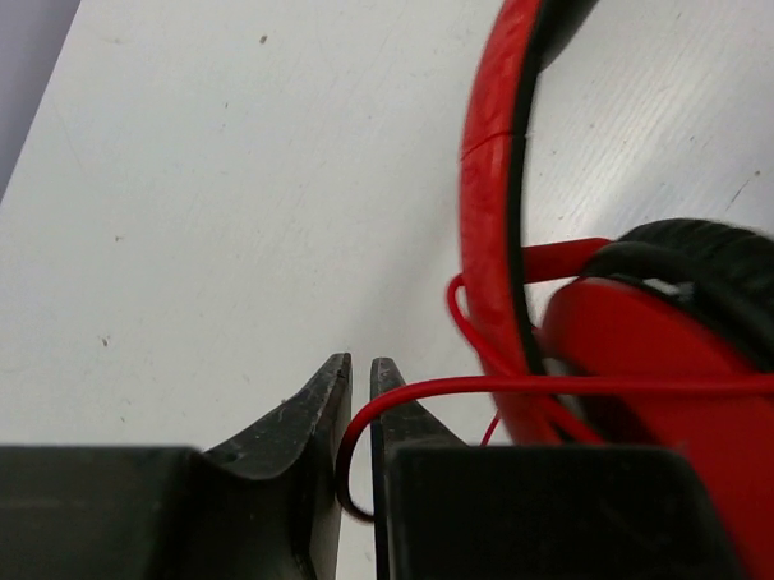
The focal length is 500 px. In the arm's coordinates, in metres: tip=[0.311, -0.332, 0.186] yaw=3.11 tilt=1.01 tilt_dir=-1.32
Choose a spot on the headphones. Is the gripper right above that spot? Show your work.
Headphones: pixel (690, 299)
Going straight down, the gripper lands at: (482, 355)
Error right in the image ~ 0.082 m
Error up in the image ~ 0.016 m
Image right, in the arm's axes = (cos(yaw), sin(yaw)) = (cos(3.11), sin(3.11)) = (-1.000, 0.032)
Image up, in the arm's axes = (-sin(yaw), cos(yaw)) = (-0.032, -1.000)
Move = error right * image right + error up * image up = 0.082 * (-1.000, 0.032) + 0.016 * (-0.032, -1.000) = (-0.083, -0.013) m
New position = tip + move = (0.311, -0.332) + (-0.083, -0.013) = (0.228, -0.345) m
Length of the move = sqrt((-0.083)**2 + (-0.013)**2) = 0.084 m
Lined up (within 0.02 m)? 0.084 >= 0.02, so no
